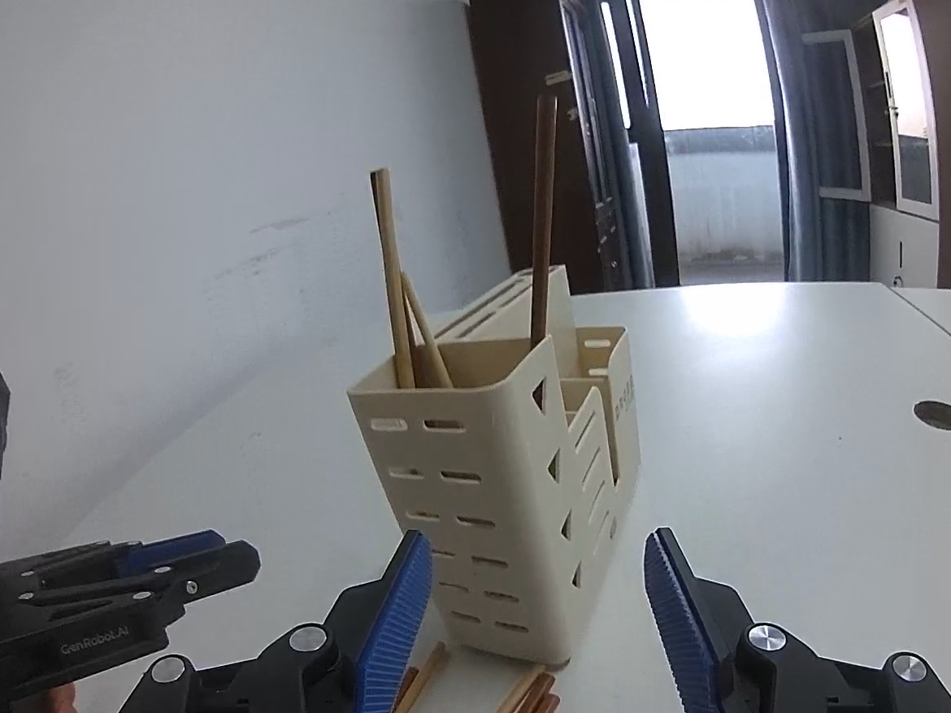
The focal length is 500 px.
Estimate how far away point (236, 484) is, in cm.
45.4
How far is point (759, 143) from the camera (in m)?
2.45
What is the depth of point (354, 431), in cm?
52.0
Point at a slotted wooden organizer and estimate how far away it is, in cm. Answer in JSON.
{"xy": [514, 467], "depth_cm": 17.9}
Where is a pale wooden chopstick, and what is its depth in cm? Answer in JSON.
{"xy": [536, 683], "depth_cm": 22.5}
